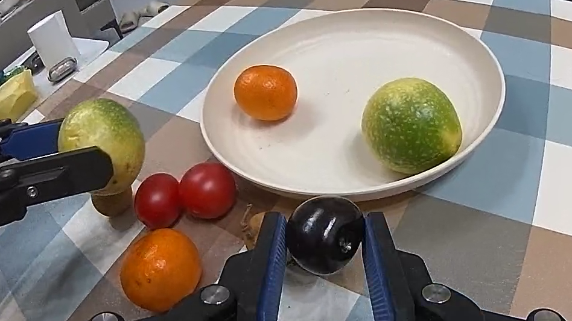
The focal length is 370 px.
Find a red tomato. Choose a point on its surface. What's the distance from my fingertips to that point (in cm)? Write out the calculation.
Where the fingertips would meet: pixel (325, 236), depth: about 12.9 cm
Red tomato: pixel (206, 190), depth: about 18.5 cm
Ahead = object depth - fingertip depth = 18.5 - 12.9 = 5.6 cm
Right of the fingertips: about -6.2 cm
Down from the fingertips: about -0.8 cm
Total distance = sqrt(ahead^2 + right^2 + down^2) = sqrt(5.6^2 + (-6.2)^2 + (-0.8)^2) = 8.4 cm
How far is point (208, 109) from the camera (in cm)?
23.6
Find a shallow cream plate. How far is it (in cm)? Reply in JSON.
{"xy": [340, 56], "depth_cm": 28.7}
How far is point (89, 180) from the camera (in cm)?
13.0
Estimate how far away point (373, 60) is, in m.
0.277
